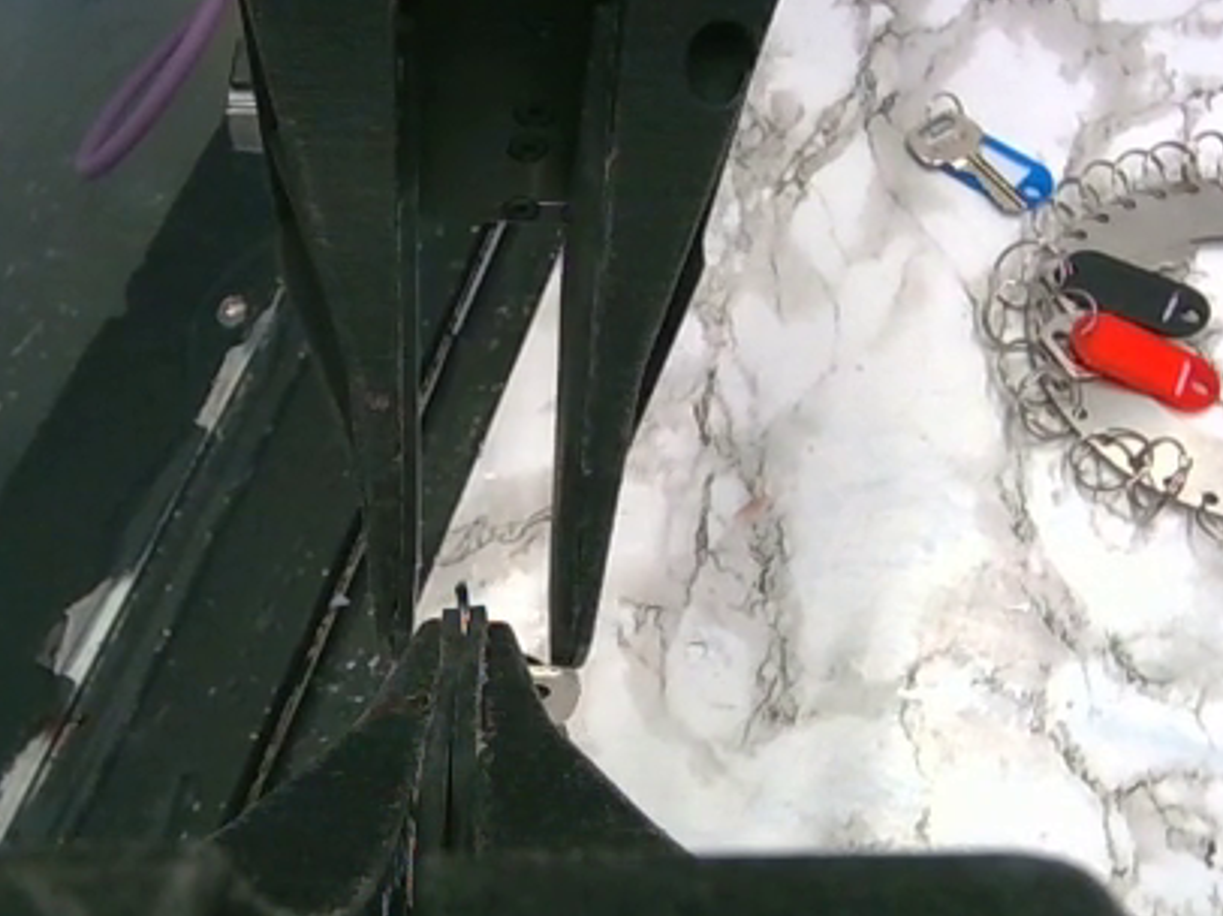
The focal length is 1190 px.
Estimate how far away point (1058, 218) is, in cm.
41.3
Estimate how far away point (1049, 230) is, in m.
0.411
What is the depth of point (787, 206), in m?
0.433
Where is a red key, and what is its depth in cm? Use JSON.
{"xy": [1122, 354], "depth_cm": 37.4}
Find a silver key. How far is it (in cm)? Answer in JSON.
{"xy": [947, 143], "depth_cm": 43.6}
